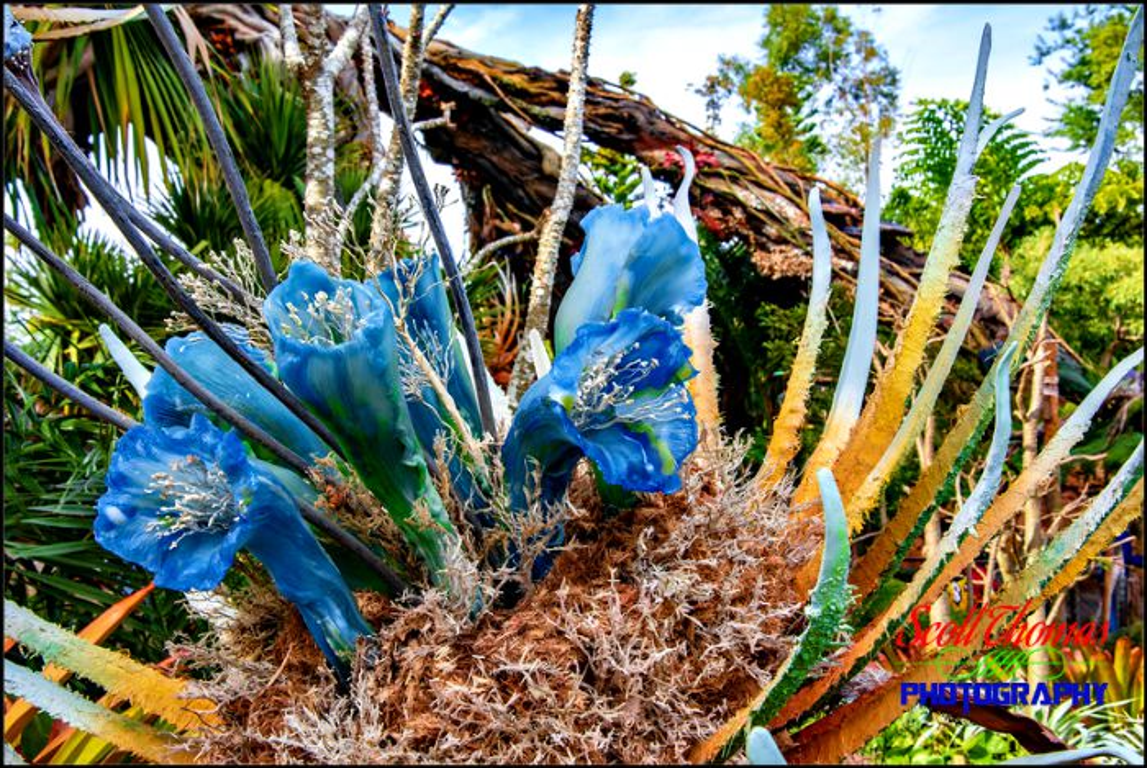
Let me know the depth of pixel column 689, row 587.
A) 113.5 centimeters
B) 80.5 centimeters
A) 113.5 centimeters
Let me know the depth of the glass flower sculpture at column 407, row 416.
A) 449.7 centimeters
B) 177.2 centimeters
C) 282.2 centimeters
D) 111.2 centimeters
D) 111.2 centimeters
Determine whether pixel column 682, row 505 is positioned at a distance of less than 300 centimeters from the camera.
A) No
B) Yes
B) Yes
